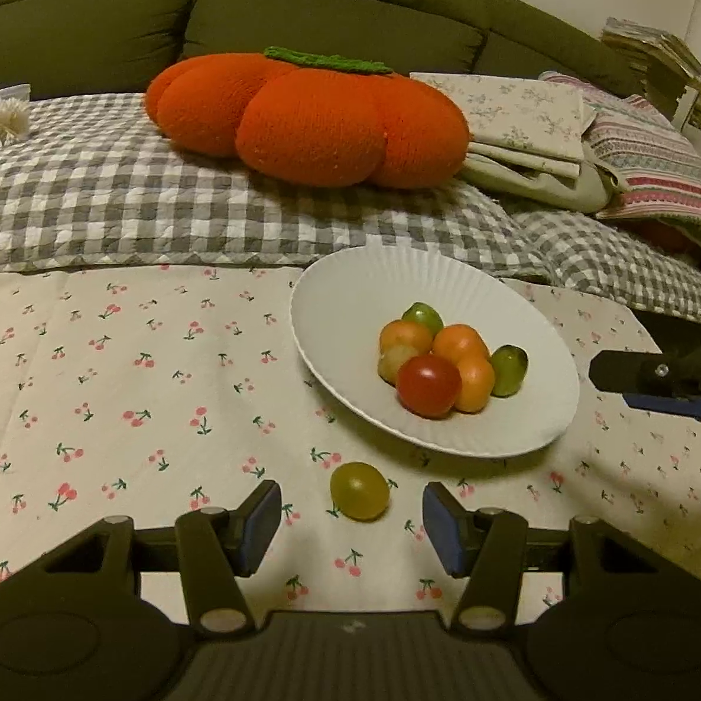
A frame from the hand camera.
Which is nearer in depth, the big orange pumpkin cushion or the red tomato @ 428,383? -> red tomato
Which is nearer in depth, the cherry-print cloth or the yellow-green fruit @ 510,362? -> cherry-print cloth
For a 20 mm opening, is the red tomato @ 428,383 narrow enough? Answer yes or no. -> No
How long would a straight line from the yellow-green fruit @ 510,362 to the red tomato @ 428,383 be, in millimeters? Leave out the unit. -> 71
